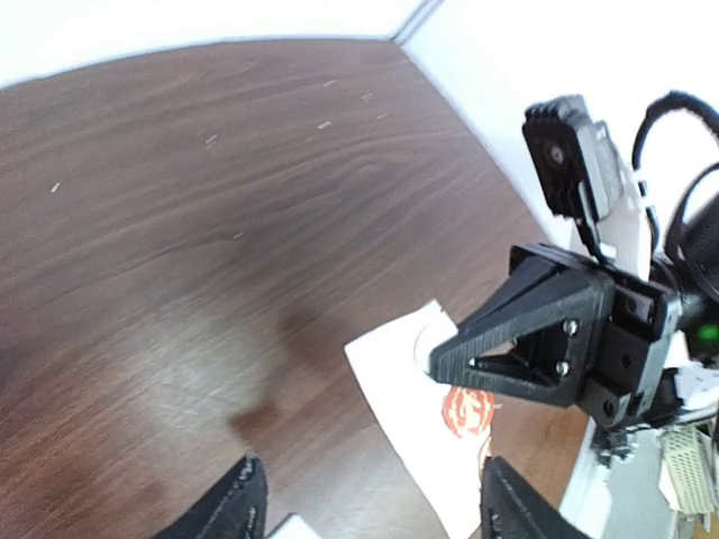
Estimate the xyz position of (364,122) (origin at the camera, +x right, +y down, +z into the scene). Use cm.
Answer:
(-0.6, -19.5, 44.0)

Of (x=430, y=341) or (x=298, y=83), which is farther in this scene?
(x=298, y=83)

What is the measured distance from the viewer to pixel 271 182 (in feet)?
1.072

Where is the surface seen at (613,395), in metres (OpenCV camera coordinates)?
(0.111, 0.052, 0.142)

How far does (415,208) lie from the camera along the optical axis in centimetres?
42.4

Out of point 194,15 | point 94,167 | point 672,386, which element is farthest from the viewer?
point 672,386

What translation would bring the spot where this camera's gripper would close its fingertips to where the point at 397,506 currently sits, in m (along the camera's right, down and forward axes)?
(0.021, 0.129, 0.175)

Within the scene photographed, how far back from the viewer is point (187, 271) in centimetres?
25.3

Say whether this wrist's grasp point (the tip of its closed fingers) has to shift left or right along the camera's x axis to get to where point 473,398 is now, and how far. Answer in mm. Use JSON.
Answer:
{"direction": "right", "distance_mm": 46}

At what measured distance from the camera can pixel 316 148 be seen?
37.6 centimetres

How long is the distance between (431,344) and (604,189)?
0.099m

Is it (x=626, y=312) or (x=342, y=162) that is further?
(x=342, y=162)

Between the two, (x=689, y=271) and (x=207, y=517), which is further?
(x=689, y=271)

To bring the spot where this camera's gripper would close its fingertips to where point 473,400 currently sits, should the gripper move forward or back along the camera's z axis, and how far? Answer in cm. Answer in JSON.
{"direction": "forward", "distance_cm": 6.9}

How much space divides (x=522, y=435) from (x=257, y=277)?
12.98 inches

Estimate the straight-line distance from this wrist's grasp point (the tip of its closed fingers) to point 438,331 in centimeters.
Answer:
7.2

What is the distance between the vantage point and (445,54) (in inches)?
24.59

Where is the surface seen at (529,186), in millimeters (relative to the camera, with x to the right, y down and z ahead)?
(286, -168, 622)

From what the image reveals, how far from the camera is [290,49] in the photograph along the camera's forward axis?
1.394ft

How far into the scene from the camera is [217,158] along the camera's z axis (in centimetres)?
30.3

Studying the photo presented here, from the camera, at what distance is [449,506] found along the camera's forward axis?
14.9cm

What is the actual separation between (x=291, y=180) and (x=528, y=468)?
0.398m

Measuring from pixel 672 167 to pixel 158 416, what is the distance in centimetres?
73.8

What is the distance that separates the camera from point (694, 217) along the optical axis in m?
0.159

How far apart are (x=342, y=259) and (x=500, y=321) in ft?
0.674

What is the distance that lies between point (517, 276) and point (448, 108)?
1.705 feet

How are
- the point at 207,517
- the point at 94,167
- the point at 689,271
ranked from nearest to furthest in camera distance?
1. the point at 207,517
2. the point at 689,271
3. the point at 94,167
